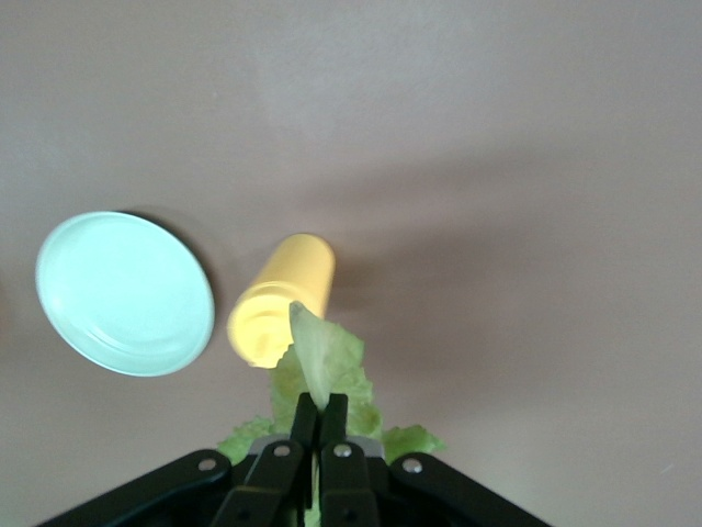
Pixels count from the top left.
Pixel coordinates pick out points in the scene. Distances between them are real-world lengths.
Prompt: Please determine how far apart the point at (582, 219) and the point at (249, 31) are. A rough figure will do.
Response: In the real scene, the point at (582, 219) and the point at (249, 31) are separated by 371 mm, point to point.

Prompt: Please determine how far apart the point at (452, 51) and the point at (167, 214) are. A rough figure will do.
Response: In the real scene, the point at (452, 51) and the point at (167, 214) are separated by 331 mm, point to point.

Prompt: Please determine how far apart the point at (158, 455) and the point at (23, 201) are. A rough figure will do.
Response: In the real scene, the point at (158, 455) and the point at (23, 201) are separated by 364 mm, point to point.

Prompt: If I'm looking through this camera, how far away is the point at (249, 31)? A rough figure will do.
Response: The point at (249, 31) appears at a camera distance of 389 mm.

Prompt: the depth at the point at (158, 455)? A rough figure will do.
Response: Along the camera's viewing axis, the point at (158, 455) is 579 mm out.

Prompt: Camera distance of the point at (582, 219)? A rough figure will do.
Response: The point at (582, 219) is at a depth of 427 mm.

